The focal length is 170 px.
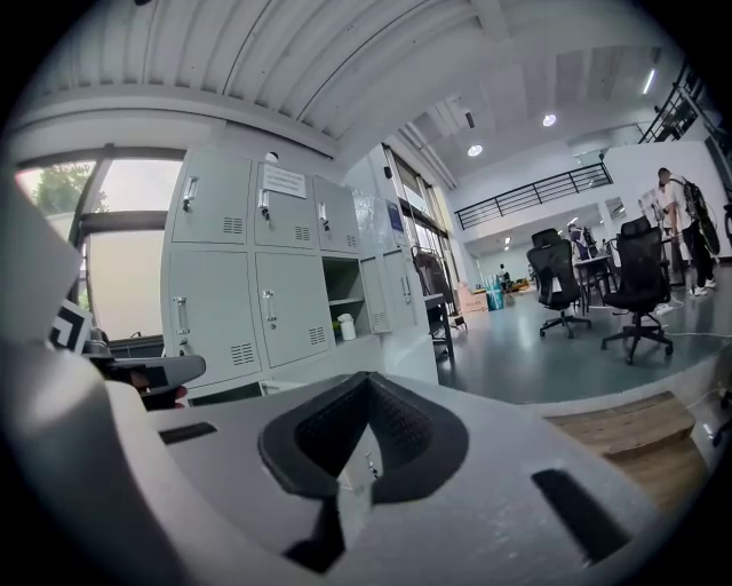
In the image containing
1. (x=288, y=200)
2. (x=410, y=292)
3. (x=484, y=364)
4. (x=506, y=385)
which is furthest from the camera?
(x=484, y=364)

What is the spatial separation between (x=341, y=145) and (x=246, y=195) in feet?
5.065

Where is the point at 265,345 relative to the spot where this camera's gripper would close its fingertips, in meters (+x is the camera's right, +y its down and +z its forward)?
(-0.346, 0.140, 0.426)

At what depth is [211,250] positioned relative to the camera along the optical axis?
0.448 m

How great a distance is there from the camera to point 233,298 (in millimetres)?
486

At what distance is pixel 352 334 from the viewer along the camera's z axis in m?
0.862

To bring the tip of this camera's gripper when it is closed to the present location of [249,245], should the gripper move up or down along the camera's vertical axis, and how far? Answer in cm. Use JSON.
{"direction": "up", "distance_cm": 21.3}

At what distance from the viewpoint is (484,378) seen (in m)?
1.206

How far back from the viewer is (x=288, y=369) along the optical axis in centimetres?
57.0

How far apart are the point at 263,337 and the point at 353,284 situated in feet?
2.052

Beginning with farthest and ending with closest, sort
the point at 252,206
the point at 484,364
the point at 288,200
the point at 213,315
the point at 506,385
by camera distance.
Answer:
1. the point at 484,364
2. the point at 506,385
3. the point at 288,200
4. the point at 252,206
5. the point at 213,315

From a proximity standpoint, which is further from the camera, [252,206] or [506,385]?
[506,385]

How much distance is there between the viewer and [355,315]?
3.514 feet

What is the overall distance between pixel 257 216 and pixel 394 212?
1998 millimetres

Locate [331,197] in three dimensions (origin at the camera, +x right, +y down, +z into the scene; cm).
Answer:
(-20.6, -51.3, 88.8)

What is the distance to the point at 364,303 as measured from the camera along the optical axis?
1013mm

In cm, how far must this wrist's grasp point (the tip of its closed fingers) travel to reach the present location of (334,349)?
67.4

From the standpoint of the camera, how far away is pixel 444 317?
1871mm

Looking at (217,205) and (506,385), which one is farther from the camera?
(506,385)

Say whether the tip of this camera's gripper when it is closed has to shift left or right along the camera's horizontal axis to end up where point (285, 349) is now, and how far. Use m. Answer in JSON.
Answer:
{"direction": "left", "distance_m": 0.296}

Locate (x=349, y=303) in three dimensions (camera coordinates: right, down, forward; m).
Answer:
(-0.120, 0.094, 1.101)

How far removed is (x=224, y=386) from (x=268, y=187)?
78.1 cm

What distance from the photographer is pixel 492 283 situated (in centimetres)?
375.1

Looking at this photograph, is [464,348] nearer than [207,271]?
No

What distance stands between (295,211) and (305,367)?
2.216ft

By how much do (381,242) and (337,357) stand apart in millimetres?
797

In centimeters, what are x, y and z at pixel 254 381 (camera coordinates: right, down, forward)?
(-37.8, 30.8, 47.5)
